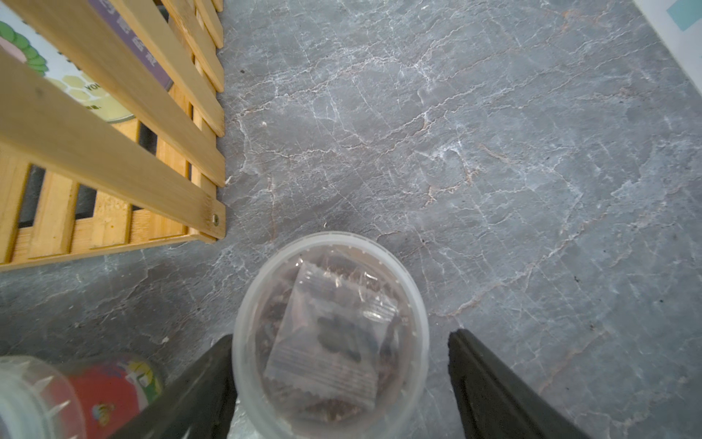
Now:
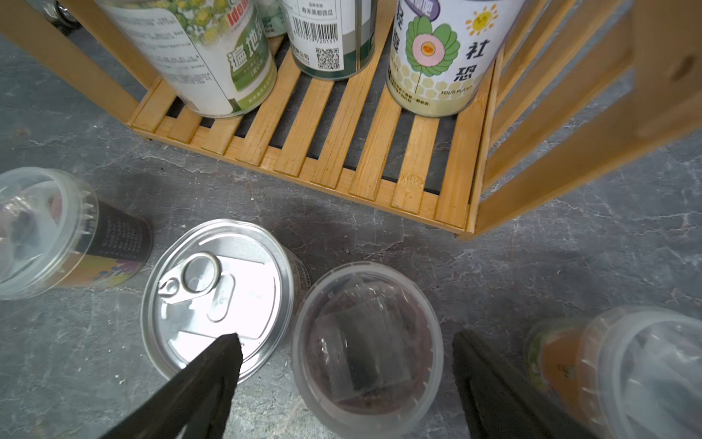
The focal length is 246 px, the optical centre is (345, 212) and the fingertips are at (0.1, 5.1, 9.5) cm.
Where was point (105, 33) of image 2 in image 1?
out of view
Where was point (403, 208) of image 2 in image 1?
[104, 245]
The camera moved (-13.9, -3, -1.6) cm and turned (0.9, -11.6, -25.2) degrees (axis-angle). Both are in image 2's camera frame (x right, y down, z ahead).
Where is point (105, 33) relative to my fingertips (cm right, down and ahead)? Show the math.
In image 1: out of view, so can't triangulate
Depth ≈ 17.5 cm
Right of the camera ≈ -17.2 cm
Down from the camera ≈ -11.9 cm
From the fingertips = (right, down, depth) - fingertips = (-17.2, -11.9, 17.5) - (0.1, 5.1, 9.5) = (-17.3, -17.0, 8.0) cm
Is that point where the fingertips would close? no
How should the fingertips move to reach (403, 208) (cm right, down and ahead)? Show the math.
In image 1: (104, 245)
Lens distortion: small
With the camera's turn undone = (104, 245) rotated by (-0.9, 11.6, 25.2) degrees = (192, 163)
Disparity in x = 192 - 403 = -211 px
Pixels from centre = 192 - 345 = -153 px
Depth = (focal length × move right - pixels from centre × move ahead) / disparity = (246 × (-13.9) - (-153) × (-1.6)) / (-211) = (-3419.4 - 244.8) / (-211) = -3664.2 / (-211) = 17.4 cm
Right of the camera = (x - centre x) × depth / focal length = (403 - 345) × 17.4 / 246 = 4.1 cm
Down from the camera = (y - centre y) × depth / focal length = (208 - 212) × 17.4 / 246 = -0.3 cm
From the fingertips = (right, down, depth) - fingertips = (4.1, -0.3, 17.4) - (0.1, 5.1, 9.5) = (4.0, -5.4, 7.9) cm
Is that point where the fingertips would close? no
